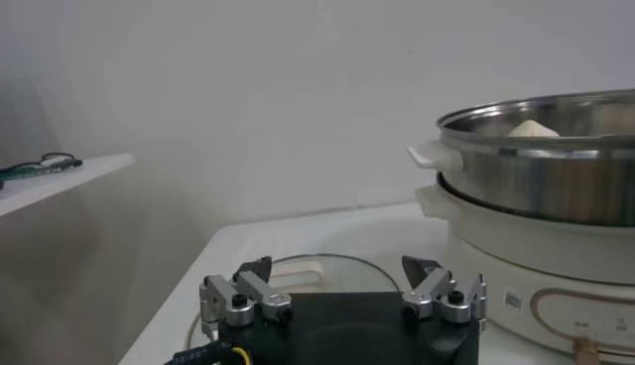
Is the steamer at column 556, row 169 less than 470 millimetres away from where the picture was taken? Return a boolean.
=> True
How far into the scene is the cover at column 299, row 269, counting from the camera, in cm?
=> Its depth is about 43.9 centimetres.
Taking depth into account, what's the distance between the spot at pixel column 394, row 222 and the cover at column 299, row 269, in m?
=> The distance is about 0.287 metres.
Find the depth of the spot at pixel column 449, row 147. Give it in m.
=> The spot at pixel column 449, row 147 sits about 0.359 metres away.
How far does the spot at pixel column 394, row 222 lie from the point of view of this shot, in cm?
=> Close to 66.0 centimetres.
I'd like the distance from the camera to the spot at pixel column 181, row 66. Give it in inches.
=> 26.4 inches from the camera.
